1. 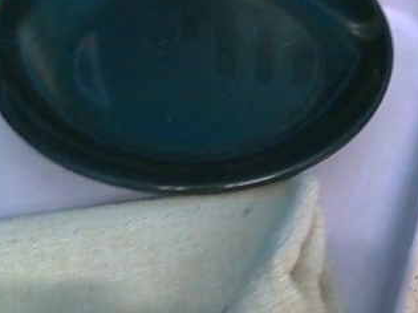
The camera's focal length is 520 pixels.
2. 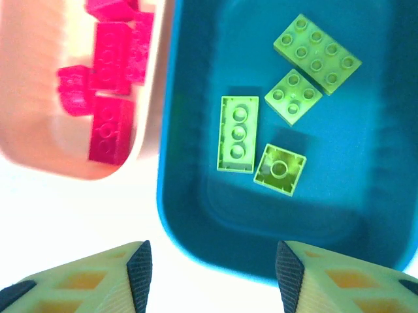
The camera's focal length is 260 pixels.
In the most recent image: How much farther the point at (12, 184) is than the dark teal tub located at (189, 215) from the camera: nine centimetres.
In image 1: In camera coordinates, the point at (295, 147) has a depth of seventeen centimetres.
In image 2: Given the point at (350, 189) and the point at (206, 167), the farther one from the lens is the point at (206, 167).
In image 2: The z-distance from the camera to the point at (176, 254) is twenty-five centimetres.
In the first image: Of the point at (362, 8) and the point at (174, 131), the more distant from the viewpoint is the point at (362, 8).
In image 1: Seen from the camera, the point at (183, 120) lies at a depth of eighteen centimetres.
